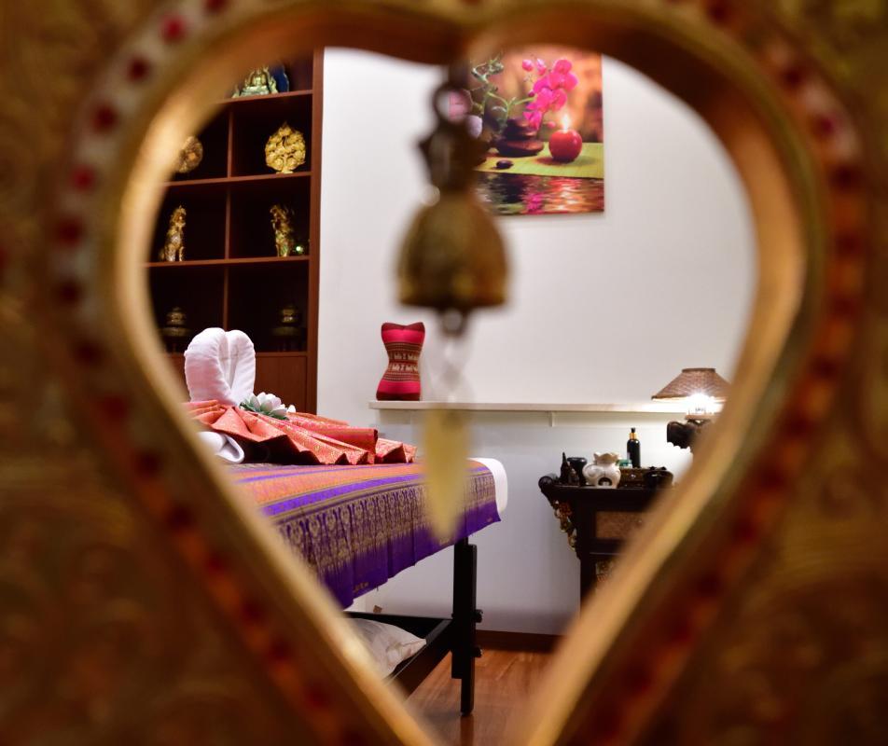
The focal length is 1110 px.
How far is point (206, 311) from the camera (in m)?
4.709
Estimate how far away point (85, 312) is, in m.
1.317
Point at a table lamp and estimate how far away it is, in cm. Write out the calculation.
Position in the image: (695, 402)
Edge pixels: (675, 445), (708, 367)
Size in pixels = sqrt((708 - 675)**2 + (445 - 367)**2) = 85 px
Physical size ~ 25.7 cm
Depth = focal length * physical size / size in pixels = 1110 * 25.7 / 85 = 335.6 cm
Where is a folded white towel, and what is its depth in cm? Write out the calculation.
Position in the image: (220, 366)
Edge pixels: (219, 402), (223, 329)
Size in pixels = sqrt((223 - 219)**2 + (402 - 329)**2) = 73 px
Physical size ~ 18.0 cm
Depth = focal length * physical size / size in pixels = 1110 * 18.0 / 73 = 273.7 cm
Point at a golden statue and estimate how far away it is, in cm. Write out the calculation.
Position in the image: (174, 238)
Edge pixels: (171, 261), (180, 205)
Size in pixels = sqrt((180 - 171)**2 + (261 - 205)**2) = 57 px
Physical size ~ 22.7 cm
Depth = focal length * physical size / size in pixels = 1110 * 22.7 / 57 = 442.1 cm
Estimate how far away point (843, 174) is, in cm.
132.3
